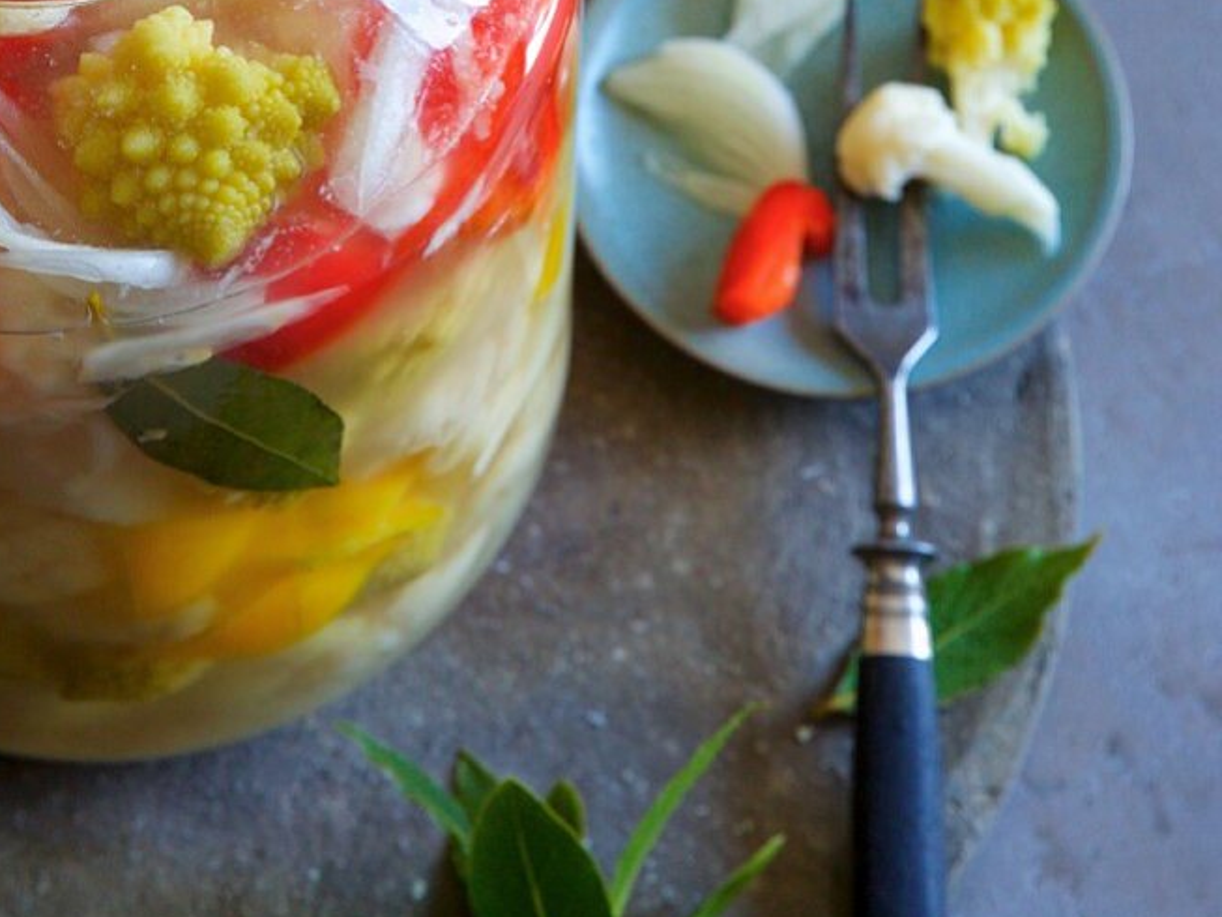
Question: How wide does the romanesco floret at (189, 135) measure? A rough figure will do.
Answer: The romanesco floret at (189, 135) measures 43 millimeters across.

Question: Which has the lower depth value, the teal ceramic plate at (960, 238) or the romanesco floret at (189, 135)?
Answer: Between the teal ceramic plate at (960, 238) and the romanesco floret at (189, 135), the one closer to the camera is the romanesco floret.

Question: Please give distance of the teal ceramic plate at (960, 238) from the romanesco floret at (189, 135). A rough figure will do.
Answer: The real-world distance between the teal ceramic plate at (960, 238) and the romanesco floret at (189, 135) is approximately 255 millimeters.

